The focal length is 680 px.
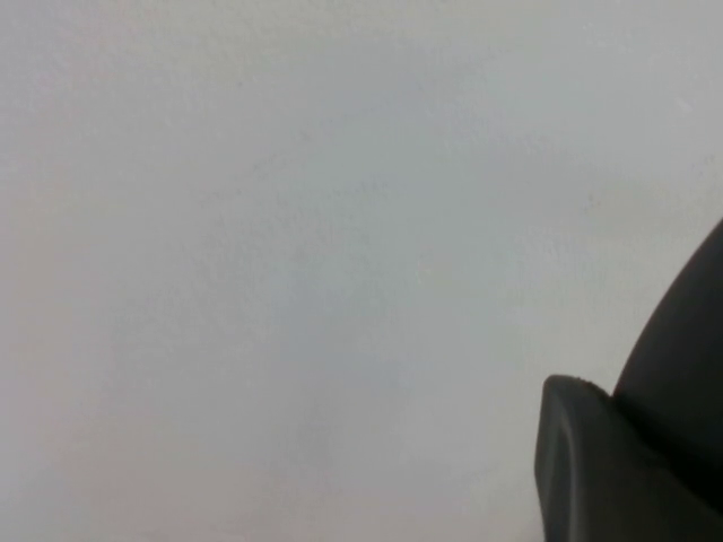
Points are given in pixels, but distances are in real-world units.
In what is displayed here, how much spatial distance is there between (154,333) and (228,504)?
0.334ft

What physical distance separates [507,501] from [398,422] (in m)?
0.09

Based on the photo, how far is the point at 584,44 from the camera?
243 mm

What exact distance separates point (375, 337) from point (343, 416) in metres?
0.04

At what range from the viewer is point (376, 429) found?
1.036 feet

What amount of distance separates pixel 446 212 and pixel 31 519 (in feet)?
0.70

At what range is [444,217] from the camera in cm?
26.4

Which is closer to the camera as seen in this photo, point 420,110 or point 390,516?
point 420,110

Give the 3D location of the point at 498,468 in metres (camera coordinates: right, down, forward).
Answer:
(0.074, 0.097, 0.353)

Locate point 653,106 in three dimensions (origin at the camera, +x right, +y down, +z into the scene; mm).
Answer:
(114, -66, 263)

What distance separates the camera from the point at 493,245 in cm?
27.7

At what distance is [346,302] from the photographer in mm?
272

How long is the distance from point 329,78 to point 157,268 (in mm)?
90

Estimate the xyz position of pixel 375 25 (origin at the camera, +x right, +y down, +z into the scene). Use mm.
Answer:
(7, -82, 221)

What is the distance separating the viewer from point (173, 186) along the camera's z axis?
0.759ft

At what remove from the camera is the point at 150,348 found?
0.26m

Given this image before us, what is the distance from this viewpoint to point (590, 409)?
0.320 ft

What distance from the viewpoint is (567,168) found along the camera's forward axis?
26.7cm

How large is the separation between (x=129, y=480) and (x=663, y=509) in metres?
0.26
